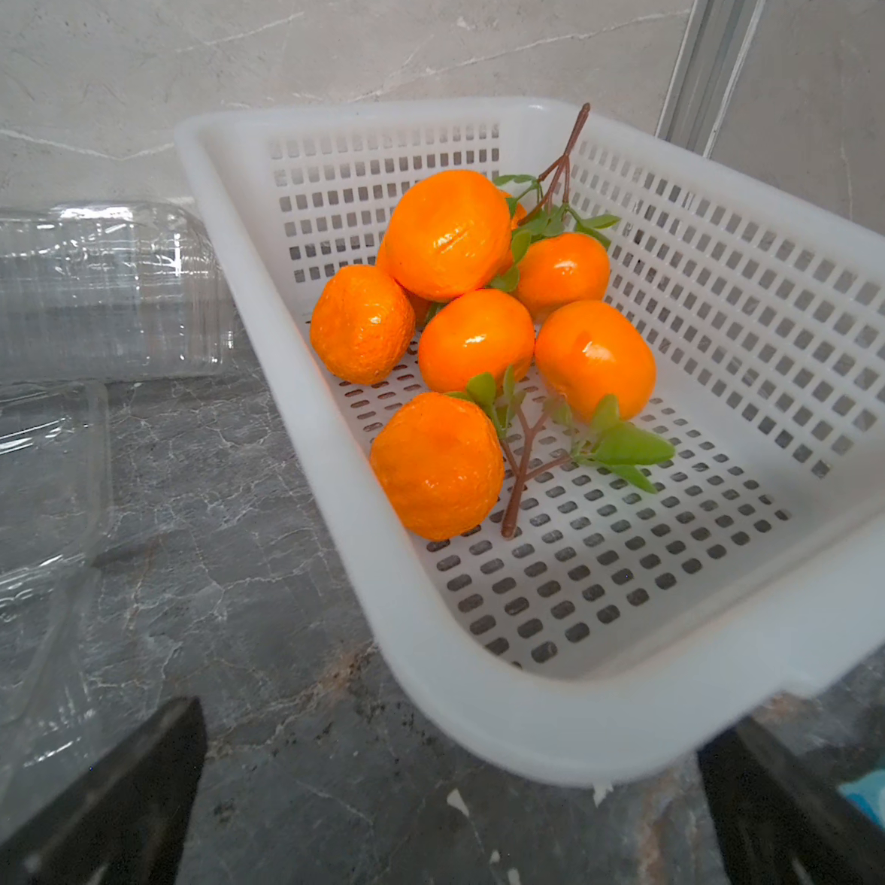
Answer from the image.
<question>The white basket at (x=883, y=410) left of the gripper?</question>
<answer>No</answer>
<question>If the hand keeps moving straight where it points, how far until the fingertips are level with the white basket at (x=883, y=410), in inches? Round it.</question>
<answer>Around 5 in forward.</answer>
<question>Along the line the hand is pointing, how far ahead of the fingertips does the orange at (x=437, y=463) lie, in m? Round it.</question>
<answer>Still 0.10 m.</answer>
